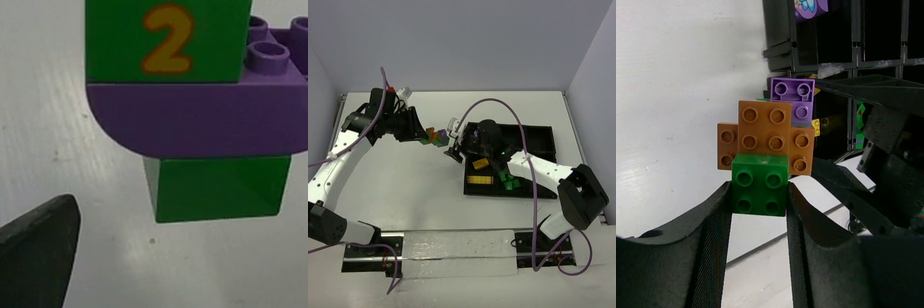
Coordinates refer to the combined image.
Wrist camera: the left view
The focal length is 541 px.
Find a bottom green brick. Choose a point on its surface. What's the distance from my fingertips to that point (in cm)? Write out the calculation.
Where the fingertips would meet: at (196, 209), depth ≈ 14.9 cm
Bottom green brick: at (219, 187), depth ≈ 12.5 cm
Ahead = object depth − fingertip depth = 12.5 − 14.9 = -2.4 cm
Right of the fingertips ≈ 0.6 cm
Down from the fingertips ≈ -0.8 cm
Total distance = √(ahead² + right² + down²) = √((-2.4)² + 0.6² + (-0.8)²) = 2.6 cm
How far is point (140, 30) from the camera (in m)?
0.099
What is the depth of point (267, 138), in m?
0.118
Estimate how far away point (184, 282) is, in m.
0.310
